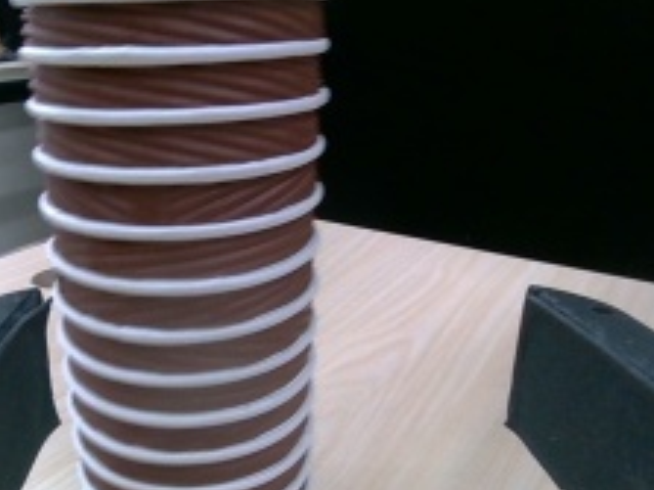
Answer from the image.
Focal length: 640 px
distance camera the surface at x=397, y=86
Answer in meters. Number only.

0.841

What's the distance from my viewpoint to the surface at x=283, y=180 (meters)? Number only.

0.178

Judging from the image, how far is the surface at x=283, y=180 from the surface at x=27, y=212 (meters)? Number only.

1.643

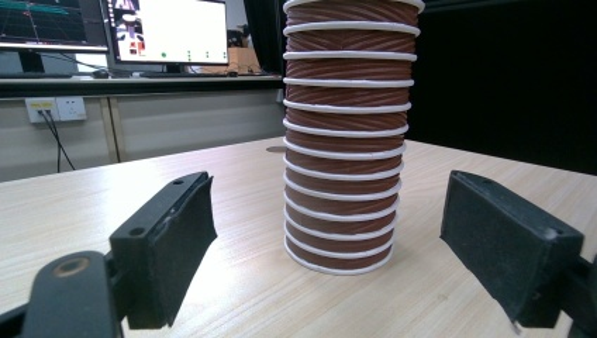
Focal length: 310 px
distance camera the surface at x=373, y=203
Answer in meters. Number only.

0.200

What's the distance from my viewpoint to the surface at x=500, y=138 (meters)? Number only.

0.713

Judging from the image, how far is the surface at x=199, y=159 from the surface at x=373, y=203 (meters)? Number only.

0.349

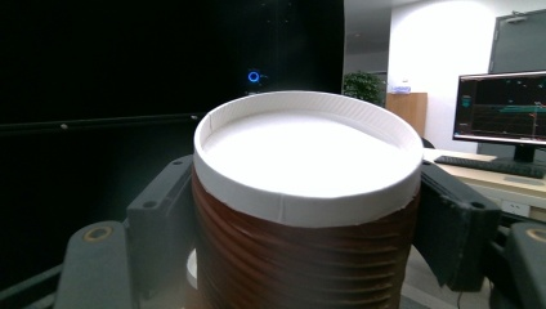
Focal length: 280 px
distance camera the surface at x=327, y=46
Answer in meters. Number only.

1.364

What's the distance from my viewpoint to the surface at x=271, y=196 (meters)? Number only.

0.061

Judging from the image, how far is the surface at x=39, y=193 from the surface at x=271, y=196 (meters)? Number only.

1.289

